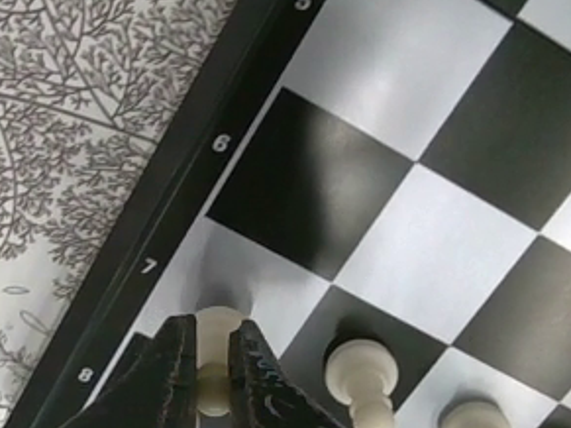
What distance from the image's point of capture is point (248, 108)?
0.151 metres

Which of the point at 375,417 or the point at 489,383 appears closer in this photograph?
the point at 375,417

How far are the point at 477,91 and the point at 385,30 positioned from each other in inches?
0.87

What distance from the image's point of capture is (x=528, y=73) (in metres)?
0.153

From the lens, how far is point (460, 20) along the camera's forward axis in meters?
0.148

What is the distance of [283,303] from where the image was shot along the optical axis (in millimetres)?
168

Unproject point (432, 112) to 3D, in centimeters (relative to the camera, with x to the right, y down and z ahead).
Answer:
(2.9, -2.0, 15.4)

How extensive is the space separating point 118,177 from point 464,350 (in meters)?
0.087

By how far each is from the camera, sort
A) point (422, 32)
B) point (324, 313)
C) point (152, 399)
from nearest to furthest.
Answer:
point (152, 399) → point (422, 32) → point (324, 313)

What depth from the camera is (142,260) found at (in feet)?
0.530

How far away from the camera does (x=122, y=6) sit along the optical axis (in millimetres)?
158

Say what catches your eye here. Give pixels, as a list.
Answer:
- white pawn (218,352)

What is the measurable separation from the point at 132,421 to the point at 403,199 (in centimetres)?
8.6

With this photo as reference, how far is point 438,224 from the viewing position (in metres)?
0.163

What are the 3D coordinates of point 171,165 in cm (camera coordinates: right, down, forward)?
(-2.3, -1.0, 15.5)

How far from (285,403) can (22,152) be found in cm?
9.8

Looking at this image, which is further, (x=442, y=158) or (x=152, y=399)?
(x=442, y=158)

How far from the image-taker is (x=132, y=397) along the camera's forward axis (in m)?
0.099
